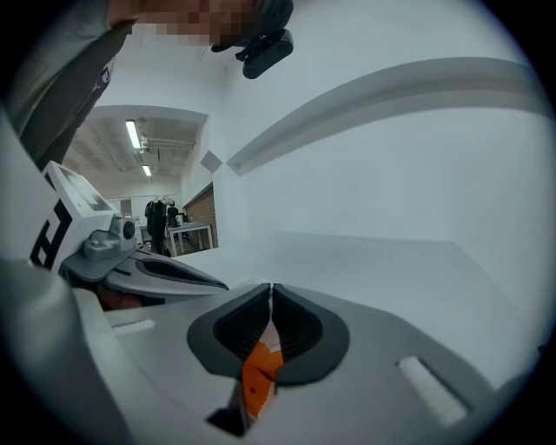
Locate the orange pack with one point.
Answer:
(257, 370)

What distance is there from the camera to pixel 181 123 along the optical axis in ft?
7.562

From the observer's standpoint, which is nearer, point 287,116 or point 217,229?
point 287,116

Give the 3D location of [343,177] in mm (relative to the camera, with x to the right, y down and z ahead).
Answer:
(351, -225, 631)

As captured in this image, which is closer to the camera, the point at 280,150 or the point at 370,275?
the point at 370,275

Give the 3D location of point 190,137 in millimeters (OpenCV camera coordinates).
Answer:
(-2302, -2207, 2792)

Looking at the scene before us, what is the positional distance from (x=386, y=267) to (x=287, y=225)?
0.717 meters

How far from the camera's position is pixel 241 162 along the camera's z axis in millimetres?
1335

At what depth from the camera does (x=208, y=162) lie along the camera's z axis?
140.4 centimetres

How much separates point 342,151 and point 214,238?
100.25 inches

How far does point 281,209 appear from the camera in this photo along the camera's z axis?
3.292ft

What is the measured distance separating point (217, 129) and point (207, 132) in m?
0.135

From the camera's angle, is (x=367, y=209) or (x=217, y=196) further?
(x=217, y=196)

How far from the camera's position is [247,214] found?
4.539 feet

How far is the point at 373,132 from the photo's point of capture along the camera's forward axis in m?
0.473

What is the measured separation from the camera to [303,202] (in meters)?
0.844

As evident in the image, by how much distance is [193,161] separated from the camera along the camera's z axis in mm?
2930

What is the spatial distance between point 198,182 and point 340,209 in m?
2.867
